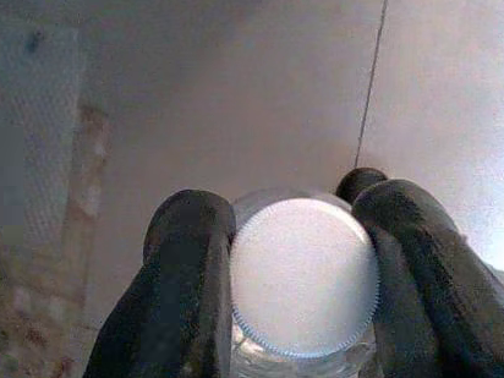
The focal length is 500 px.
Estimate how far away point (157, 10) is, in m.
0.589
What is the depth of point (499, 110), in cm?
57.1
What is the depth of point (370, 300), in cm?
8.7
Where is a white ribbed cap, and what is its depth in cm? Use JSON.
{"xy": [302, 256], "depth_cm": 8.9}
